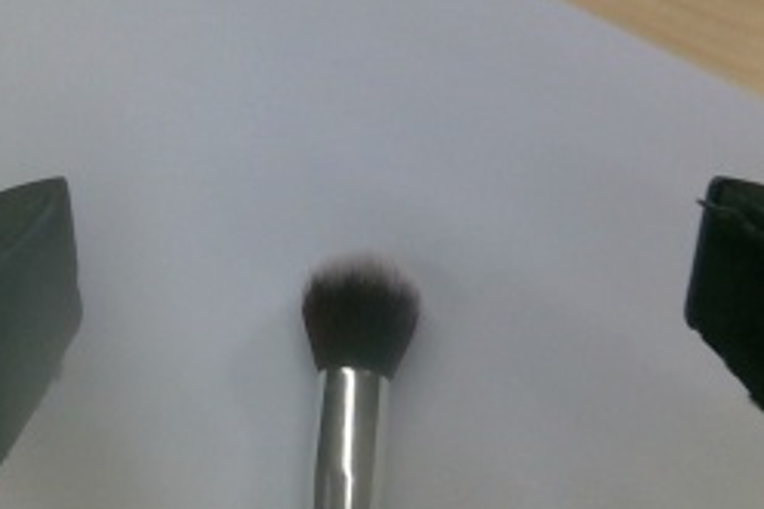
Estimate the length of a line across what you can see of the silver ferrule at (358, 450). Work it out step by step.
Actual size ≈ 1.6 cm
Endpoints: (319, 448), (381, 452)
Size in pixels = √((381 − 319)² + (452 − 448)²) = 62 px
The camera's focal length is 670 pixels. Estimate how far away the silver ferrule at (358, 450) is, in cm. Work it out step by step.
Distance from the camera = focal length × actual size / size in pixels = 670 × 1.6 / 62 = 17.3 cm
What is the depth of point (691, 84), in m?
0.254
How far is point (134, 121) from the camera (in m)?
0.259
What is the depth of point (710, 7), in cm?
30.2
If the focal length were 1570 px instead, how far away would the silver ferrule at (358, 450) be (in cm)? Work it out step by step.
Distance from the camera = focal length × actual size / size in pixels = 1570 × 1.6 / 62 = 40.5 cm
